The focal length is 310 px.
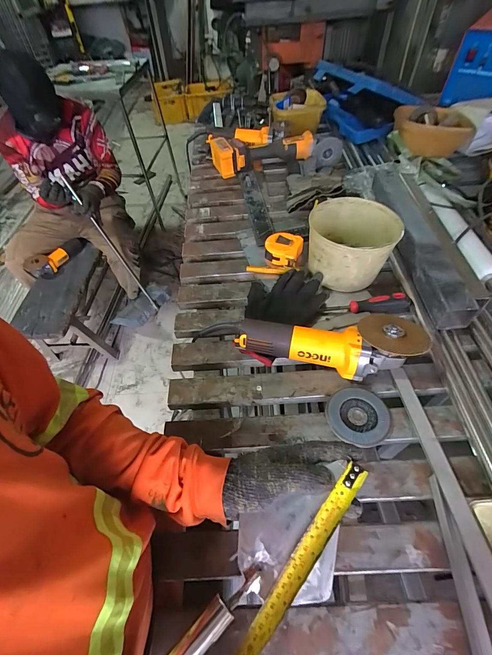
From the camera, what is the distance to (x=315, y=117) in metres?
1.056

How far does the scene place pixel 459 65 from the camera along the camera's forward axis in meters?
0.981

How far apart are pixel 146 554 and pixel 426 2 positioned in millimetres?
2174

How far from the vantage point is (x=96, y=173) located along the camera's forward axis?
1.400 metres

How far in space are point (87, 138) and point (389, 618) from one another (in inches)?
67.01

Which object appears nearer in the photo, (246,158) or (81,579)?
(81,579)

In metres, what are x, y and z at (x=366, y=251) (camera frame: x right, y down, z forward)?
(0.207, -0.131, 0.546)

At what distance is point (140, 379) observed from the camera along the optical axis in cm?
154.8

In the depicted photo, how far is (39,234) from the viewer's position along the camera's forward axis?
1396 millimetres

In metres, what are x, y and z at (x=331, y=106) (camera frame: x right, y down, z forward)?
(0.299, -0.785, 1.134)

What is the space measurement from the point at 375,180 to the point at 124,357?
138.2cm

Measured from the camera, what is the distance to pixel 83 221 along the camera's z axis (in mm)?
1451

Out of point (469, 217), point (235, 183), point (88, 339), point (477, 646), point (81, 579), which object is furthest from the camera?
point (88, 339)

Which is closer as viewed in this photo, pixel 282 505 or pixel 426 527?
pixel 282 505

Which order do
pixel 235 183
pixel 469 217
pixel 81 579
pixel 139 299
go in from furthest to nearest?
pixel 139 299, pixel 235 183, pixel 469 217, pixel 81 579

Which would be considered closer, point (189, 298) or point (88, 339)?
point (189, 298)

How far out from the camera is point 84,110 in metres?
1.271

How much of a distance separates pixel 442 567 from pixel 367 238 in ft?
1.773

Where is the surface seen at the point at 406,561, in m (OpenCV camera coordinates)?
(0.191, 0.282, 0.371)

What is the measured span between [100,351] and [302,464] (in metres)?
1.433

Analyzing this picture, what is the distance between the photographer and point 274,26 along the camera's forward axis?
1582 millimetres

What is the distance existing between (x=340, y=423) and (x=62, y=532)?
37.6cm

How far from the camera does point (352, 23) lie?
5.415 ft
